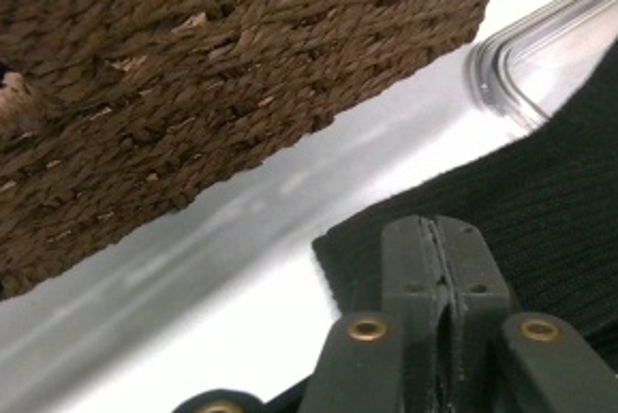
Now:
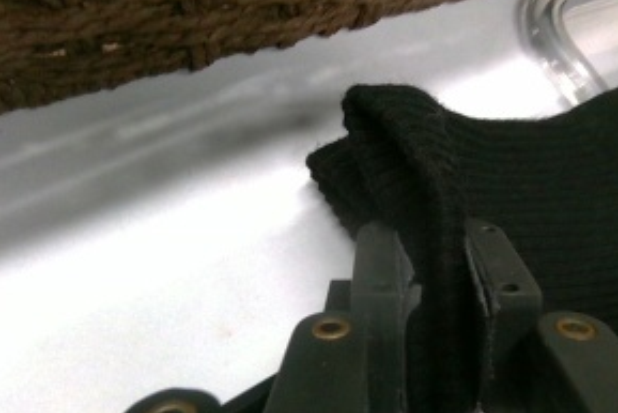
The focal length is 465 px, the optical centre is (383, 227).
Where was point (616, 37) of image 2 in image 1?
[568, 68]
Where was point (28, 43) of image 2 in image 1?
[41, 236]
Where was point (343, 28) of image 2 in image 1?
[304, 134]
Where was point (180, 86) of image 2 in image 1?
[172, 224]
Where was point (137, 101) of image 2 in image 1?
[138, 248]
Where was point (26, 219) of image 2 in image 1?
[65, 375]
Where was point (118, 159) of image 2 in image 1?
[130, 304]
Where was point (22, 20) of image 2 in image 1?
[32, 224]
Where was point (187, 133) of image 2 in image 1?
[183, 267]
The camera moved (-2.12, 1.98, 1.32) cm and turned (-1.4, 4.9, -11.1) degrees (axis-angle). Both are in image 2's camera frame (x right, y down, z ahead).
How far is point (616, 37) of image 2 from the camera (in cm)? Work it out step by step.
Match in image 1: (568, 68)
Lens distortion: small
With the camera's turn undone = (568, 68) rotated by (1.4, -4.9, 11.1) degrees = (552, 95)
Parallax in x = 552 - 616 = -64 px
Pixels from centre = 552 - 383 = 169 px
Depth = (focal length × move right - pixels from centre × move ahead) / parallax = (465 × (-2.12) - 169 × 1.32) / (-64) = (-985.8 - 223.08) / (-64) = -1208.88 / (-64) = 18.9 cm
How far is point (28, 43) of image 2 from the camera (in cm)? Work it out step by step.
Match in image 1: (41, 236)
Lens distortion: small
With the camera's turn undone = (41, 236) rotated by (1.4, -4.9, 11.1) degrees = (-19, 150)
Parallax in y = 150 - 43 = 107 px
Pixels from centre = 150 - 227 = -77 px
Depth = (focal length × move down - pixels from centre × move ahead) / parallax = (465 × 1.98 - (-77) × 1.32) / 107 = (920.7 - (-101.64)) / 107 = 1022.34 / 107 = 9.6 cm
